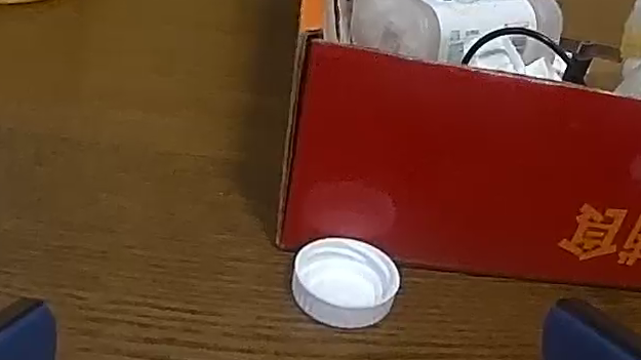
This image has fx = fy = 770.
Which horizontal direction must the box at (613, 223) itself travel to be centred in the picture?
Left.

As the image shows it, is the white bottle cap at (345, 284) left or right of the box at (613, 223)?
Left.

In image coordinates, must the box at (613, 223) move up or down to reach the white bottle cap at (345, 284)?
Down.

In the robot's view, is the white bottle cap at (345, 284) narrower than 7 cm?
Yep.

